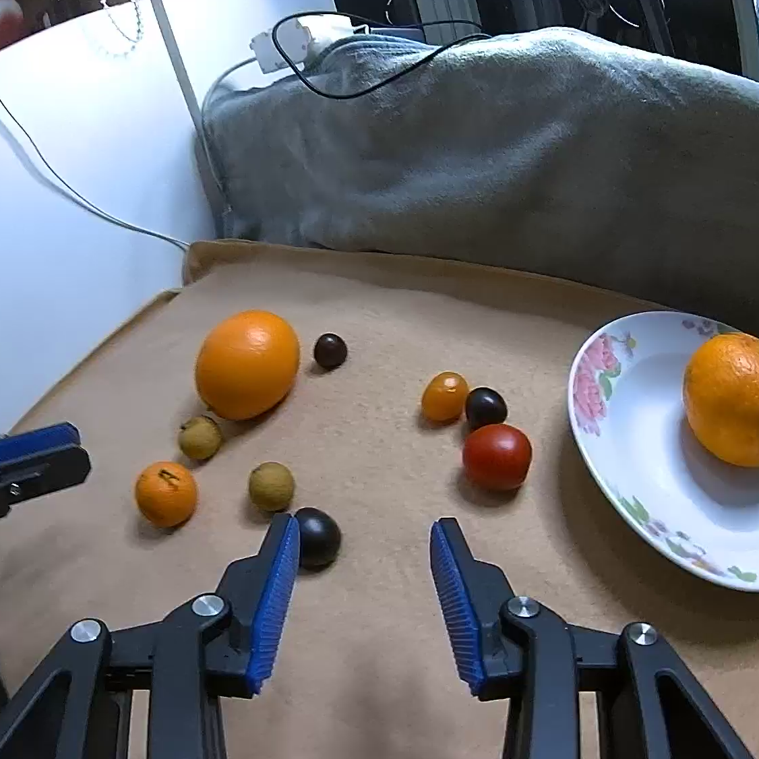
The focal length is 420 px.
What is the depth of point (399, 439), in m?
0.225
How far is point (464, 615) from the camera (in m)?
0.081
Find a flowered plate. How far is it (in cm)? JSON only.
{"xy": [707, 527], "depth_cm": 13.8}
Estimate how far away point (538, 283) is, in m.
0.267
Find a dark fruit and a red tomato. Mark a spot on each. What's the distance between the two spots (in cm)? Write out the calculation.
Dark fruit: pixel (321, 536), depth ≈ 17.7 cm
Red tomato: pixel (497, 454), depth ≈ 17.7 cm
Offset across the image ≈ 8.6 cm
Depth offset = 17.7 − 17.7 = 0.0 cm
Distance = √(offset across the image² + depth offset²) = √(8.6² + 0.0²) = 8.6 cm
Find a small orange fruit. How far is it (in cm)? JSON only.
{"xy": [164, 491], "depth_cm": 20.1}
